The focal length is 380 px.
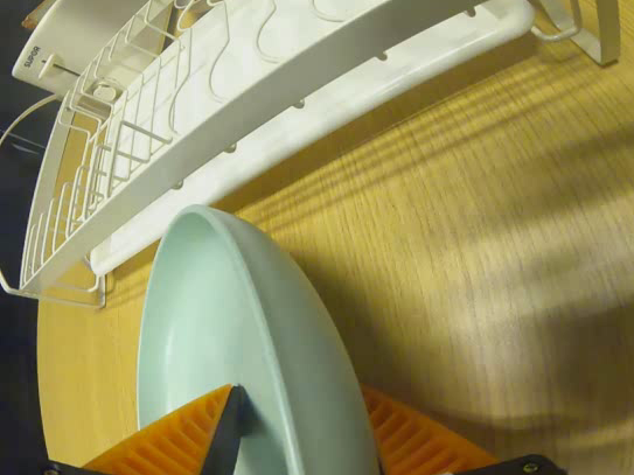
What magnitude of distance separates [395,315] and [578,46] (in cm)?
16.1

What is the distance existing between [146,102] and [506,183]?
343 mm

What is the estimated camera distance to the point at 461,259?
0.438 ft

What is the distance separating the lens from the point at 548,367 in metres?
0.102

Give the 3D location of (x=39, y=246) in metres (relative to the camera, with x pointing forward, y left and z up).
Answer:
(0.249, 0.222, -0.008)

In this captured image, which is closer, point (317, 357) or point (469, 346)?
point (317, 357)

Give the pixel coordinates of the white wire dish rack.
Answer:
(280, 61)

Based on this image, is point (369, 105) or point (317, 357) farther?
point (369, 105)

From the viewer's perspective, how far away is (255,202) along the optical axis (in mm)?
215

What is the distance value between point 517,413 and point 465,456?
35mm

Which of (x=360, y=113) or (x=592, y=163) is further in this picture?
(x=360, y=113)

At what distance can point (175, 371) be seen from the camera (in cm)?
20.2

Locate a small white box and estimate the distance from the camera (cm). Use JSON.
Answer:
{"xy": [82, 20], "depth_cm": 27.9}

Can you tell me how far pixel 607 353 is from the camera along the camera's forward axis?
91 mm

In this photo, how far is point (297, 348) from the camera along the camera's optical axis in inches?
3.48

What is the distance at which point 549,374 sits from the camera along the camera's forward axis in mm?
100

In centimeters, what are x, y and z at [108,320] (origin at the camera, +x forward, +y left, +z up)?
(28.6, 17.8, -8.2)

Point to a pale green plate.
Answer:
[234,353]

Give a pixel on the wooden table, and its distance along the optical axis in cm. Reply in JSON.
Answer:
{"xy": [584, 248], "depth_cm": 10.6}

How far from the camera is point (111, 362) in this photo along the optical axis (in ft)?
0.864

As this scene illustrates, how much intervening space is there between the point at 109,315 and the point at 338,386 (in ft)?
0.894
